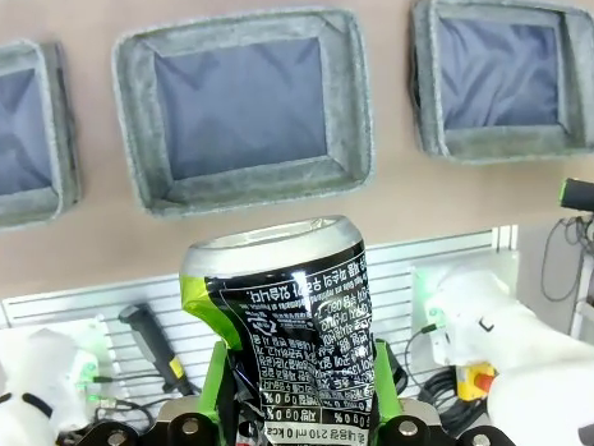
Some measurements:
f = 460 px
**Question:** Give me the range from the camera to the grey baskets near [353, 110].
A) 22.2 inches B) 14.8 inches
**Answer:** A

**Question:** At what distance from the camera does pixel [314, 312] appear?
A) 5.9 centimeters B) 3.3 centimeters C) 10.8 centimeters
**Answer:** C

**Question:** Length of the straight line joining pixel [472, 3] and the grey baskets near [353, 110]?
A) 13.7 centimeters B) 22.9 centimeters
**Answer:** B

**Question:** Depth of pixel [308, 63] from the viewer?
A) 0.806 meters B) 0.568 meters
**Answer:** B

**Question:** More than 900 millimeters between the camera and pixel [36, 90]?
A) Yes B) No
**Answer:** B

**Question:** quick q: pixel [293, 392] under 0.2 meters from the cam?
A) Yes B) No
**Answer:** A

